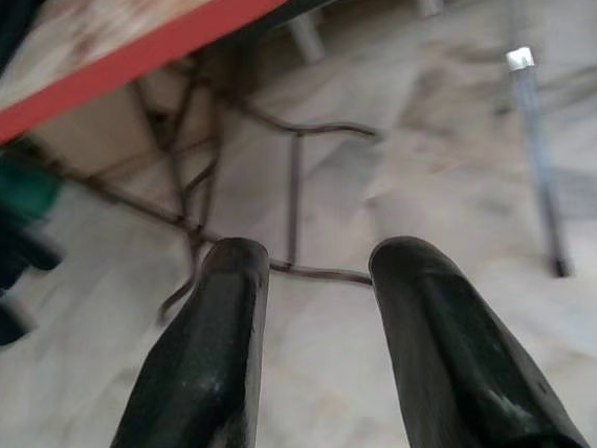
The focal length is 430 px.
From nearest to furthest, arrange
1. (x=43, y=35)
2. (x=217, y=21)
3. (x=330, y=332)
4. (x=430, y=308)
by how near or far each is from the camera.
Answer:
(x=430, y=308) → (x=217, y=21) → (x=43, y=35) → (x=330, y=332)

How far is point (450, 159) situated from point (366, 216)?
0.235m

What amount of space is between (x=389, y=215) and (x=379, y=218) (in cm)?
2.2

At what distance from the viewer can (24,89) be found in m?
0.255

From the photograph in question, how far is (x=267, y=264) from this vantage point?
4.02 inches

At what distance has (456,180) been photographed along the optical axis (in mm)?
946

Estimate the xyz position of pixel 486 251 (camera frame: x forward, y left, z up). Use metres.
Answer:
(0.832, -0.369, -0.055)

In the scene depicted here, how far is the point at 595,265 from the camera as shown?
2.477 feet

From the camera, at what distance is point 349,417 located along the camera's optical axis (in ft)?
2.499

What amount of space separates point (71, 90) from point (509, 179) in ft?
2.847

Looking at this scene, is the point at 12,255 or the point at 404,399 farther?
the point at 12,255

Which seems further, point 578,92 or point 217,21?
point 578,92

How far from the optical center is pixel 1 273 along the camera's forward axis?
1.193 ft

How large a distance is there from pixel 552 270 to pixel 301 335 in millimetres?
495

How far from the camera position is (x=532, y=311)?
0.753 meters

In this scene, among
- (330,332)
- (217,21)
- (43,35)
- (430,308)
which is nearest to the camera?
(430,308)

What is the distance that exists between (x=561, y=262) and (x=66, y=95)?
0.814m

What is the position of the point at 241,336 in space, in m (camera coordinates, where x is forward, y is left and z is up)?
(0.063, 0.008, -0.017)

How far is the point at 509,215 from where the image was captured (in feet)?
2.800

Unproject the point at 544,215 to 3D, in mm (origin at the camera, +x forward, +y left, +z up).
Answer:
(794, -460, 16)

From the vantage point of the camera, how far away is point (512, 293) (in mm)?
779

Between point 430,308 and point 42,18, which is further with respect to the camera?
point 42,18

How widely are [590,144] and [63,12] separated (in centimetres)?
94.9
